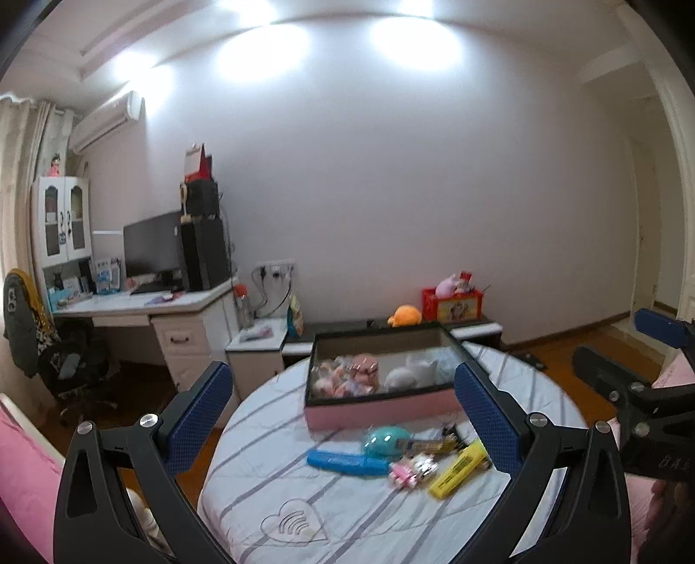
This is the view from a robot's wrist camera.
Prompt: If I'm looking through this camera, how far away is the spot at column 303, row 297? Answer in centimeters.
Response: 157.7 cm

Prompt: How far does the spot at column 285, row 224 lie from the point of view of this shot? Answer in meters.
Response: 1.485 m

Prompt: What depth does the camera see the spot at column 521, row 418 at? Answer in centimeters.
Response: 6.2 cm

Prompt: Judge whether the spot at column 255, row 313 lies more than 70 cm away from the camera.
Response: Yes

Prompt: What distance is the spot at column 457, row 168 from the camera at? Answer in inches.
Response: 55.7 in

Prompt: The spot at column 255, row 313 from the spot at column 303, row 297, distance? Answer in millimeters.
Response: 322 mm

